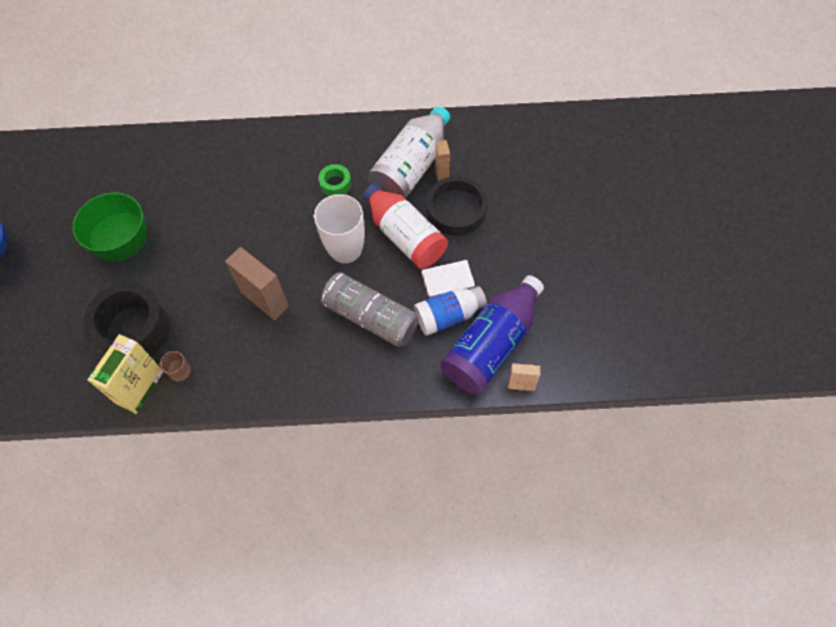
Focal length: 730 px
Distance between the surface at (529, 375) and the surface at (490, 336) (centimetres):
7.2 cm
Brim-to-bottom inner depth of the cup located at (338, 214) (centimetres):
8.9 cm
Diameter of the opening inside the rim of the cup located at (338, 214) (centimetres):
6.5 cm
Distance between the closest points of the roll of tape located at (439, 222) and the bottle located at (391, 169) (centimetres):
2.3 cm
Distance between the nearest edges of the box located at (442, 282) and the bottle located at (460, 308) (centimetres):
0.7 cm
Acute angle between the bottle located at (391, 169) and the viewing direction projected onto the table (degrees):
34 deg
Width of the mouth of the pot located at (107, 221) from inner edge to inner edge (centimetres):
9.9 cm
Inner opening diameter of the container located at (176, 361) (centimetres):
3.0 cm
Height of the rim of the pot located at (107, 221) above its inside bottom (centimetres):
4.0 cm
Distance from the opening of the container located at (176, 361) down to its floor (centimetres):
2.7 cm
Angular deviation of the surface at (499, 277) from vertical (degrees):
90 deg
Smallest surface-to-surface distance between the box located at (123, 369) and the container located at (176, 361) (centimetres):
0.6 cm
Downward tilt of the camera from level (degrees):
64 deg
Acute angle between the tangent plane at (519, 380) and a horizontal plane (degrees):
90 deg
